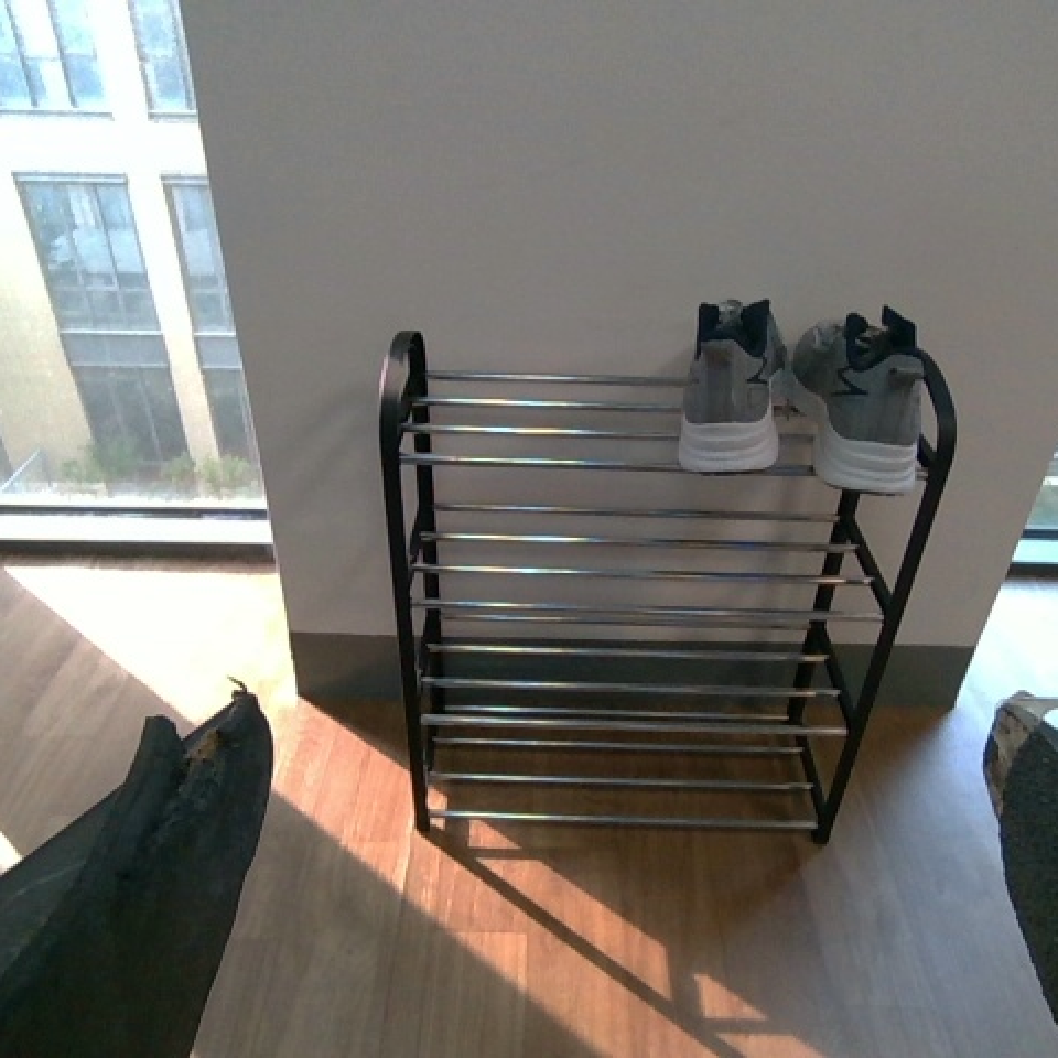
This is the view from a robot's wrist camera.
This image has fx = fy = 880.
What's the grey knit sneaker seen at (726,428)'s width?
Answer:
I'd put it at 0.069 meters.
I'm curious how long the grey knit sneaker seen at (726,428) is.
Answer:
It's 0.139 meters long.
